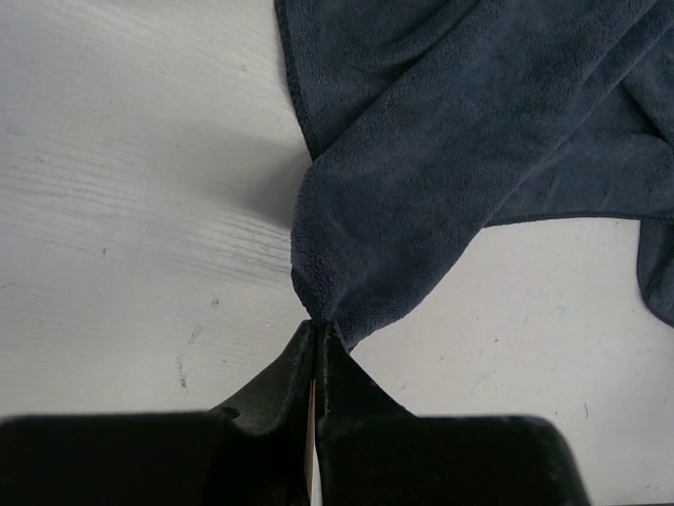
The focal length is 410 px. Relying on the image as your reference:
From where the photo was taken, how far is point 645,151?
11.14 inches

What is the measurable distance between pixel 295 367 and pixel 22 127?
0.536 feet

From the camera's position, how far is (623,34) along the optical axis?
241mm

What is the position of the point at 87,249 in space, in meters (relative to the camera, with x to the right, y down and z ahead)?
(-0.123, -0.003, 0.196)

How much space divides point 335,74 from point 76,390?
0.709 feet

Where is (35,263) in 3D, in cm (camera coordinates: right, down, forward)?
(-14.5, 0.3, 19.0)

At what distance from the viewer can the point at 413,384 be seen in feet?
1.02

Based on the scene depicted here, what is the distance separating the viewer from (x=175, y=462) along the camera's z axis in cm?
3.1

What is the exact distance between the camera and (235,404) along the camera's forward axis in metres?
0.08

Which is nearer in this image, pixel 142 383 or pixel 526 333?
pixel 142 383

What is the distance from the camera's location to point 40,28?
16.0 cm

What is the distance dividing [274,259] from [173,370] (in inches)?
3.43

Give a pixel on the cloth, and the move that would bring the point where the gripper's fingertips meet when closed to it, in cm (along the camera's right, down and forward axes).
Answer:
(442, 158), offset (6.6, -8.1, 9.0)

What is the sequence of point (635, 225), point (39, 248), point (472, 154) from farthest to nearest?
point (635, 225), point (472, 154), point (39, 248)

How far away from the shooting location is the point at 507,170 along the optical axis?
0.25 metres

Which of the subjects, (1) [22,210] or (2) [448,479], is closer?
(2) [448,479]

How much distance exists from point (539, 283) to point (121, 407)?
0.30m

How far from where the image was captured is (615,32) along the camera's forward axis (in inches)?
9.21
